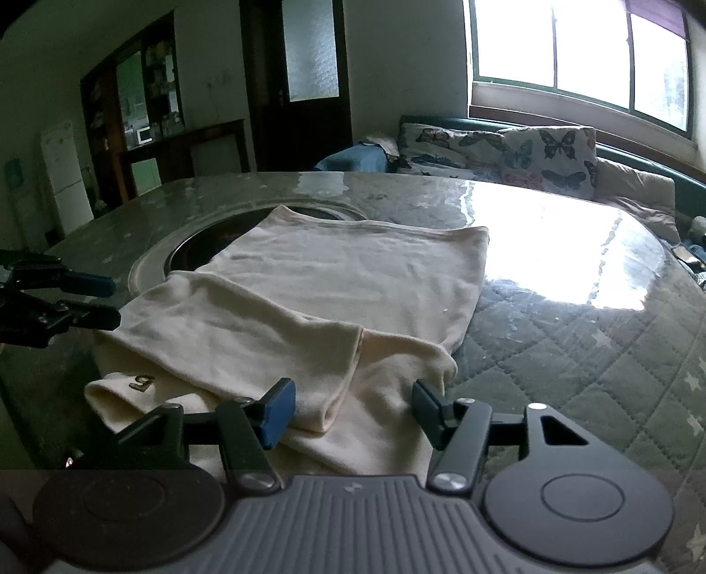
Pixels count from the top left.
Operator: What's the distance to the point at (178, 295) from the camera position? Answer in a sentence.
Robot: Measured from the camera, the point at (178, 295) is 10 inches away.
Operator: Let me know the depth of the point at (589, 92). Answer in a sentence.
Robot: From the lens, the point at (589, 92) is about 66 inches away.
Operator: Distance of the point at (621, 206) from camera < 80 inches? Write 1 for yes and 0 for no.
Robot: 1
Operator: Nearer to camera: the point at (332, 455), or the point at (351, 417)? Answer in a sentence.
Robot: In the comparison between the point at (332, 455) and the point at (351, 417), the closer to the camera is the point at (332, 455).
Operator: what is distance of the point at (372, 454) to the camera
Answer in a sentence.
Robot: From the lens, the point at (372, 454) is about 5 inches away.
